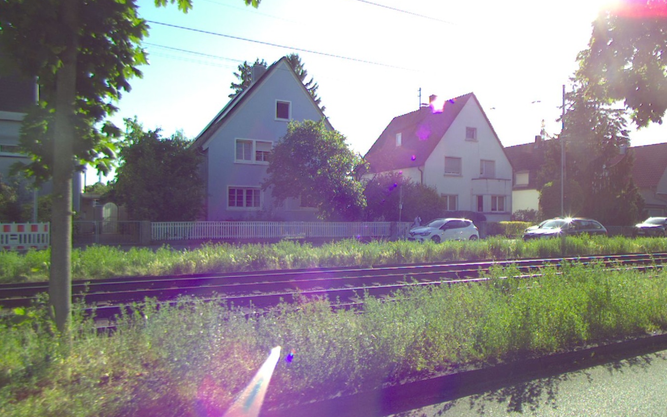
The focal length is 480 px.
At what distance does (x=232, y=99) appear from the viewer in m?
37.0

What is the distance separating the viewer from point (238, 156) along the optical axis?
35.7 meters

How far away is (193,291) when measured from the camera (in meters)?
9.64

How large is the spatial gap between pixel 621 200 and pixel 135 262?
36.0 metres

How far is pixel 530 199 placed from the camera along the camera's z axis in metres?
45.5

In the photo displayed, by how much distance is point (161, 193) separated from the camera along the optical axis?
2474cm

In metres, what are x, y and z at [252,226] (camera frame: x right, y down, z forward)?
(-4.01, 0.85, 24.58)

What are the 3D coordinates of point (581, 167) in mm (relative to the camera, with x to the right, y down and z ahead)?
(19616, -3096, 36817)

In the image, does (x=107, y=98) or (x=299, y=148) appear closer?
(x=107, y=98)

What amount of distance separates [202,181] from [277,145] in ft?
19.4

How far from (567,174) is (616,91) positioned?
3046cm

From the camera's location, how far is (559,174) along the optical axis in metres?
34.7

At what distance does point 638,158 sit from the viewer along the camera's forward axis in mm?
52711

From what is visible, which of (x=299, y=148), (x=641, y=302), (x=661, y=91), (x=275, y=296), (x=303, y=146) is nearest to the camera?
(x=641, y=302)

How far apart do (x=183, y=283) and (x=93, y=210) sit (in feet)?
86.7

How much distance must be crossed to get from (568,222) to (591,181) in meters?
17.6

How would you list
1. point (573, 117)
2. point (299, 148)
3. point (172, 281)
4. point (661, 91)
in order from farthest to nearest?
1. point (573, 117)
2. point (299, 148)
3. point (172, 281)
4. point (661, 91)

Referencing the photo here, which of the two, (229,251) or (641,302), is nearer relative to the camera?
(641,302)

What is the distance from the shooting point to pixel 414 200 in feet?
96.4

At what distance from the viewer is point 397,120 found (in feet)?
151

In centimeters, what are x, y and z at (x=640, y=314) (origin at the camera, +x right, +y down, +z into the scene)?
(389, 130, 582)

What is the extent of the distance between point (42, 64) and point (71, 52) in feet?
1.45

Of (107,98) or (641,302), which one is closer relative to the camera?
(107,98)
